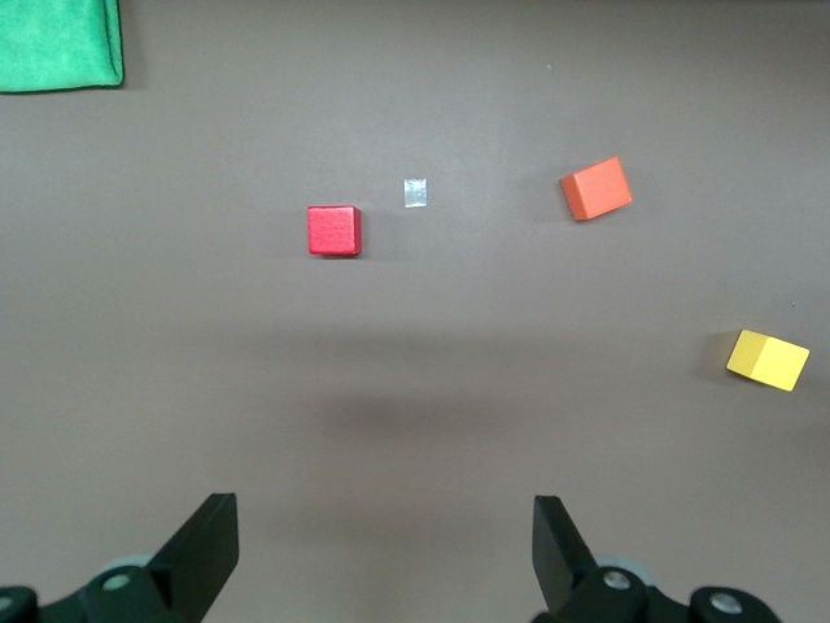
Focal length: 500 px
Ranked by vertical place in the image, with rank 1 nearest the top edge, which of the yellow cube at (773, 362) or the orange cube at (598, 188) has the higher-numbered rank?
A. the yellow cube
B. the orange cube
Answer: A
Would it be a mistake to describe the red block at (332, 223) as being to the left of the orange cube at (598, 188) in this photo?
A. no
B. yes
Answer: A
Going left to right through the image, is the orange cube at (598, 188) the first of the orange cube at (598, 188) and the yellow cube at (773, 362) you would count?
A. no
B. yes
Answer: B
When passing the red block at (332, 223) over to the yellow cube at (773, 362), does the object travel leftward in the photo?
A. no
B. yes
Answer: A
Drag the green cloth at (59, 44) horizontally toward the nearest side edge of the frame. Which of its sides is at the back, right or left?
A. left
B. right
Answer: B
